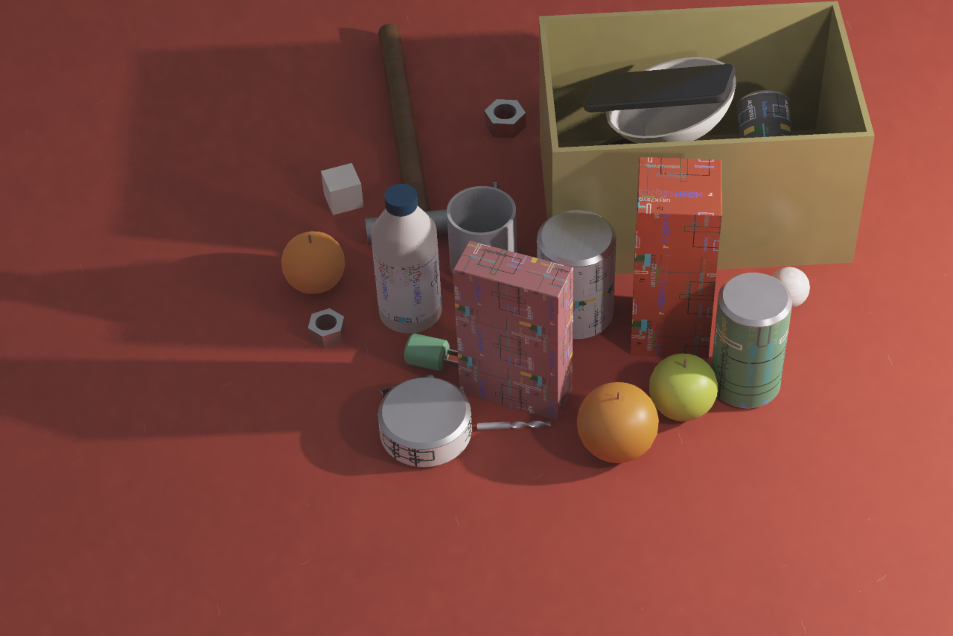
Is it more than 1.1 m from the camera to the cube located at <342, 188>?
yes
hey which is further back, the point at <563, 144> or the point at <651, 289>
the point at <563, 144>
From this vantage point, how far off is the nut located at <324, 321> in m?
1.82 m
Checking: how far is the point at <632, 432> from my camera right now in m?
1.65 m
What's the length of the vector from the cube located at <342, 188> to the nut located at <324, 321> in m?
0.16 m
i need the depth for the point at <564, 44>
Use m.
1.88 m
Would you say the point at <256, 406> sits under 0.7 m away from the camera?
no
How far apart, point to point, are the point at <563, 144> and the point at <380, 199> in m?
0.21 m
